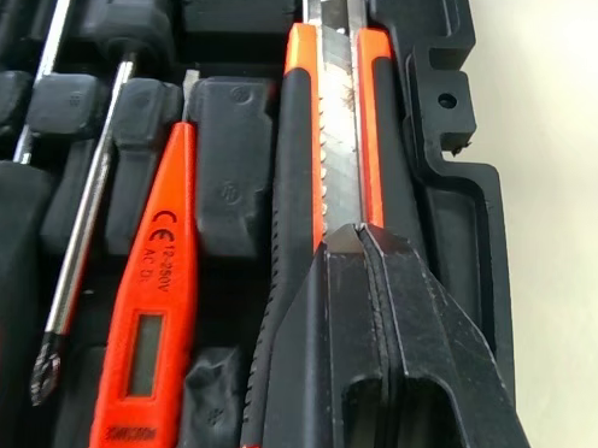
**Question:** Tell me the distance from the camera to the slim orange screwdriver near (146,342). (in inches) Reply in plain English.
**Answer:** The slim orange screwdriver near (146,342) appears at a camera distance of 4.1 inches.

**Question:** Ranking the knife near (328,155) and point (229,27) by distance from the camera, which comes out farther? Reply in plain English.
**Answer:** Comparing the knife near (328,155) with point (229,27), the object at greater depth is point (229,27).

**Question:** How far away does point (306,53) sit from the point where this was shot, in inches? Reply in plain English.
**Answer:** From where the picture was taken, point (306,53) is about 4.9 inches away.

